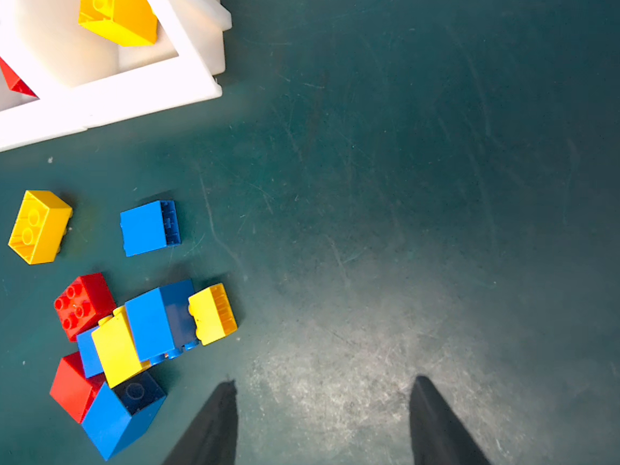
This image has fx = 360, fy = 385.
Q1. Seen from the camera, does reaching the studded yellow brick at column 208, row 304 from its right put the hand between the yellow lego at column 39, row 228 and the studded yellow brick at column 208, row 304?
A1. no

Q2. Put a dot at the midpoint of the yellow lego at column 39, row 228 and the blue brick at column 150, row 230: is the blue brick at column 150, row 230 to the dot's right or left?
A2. right

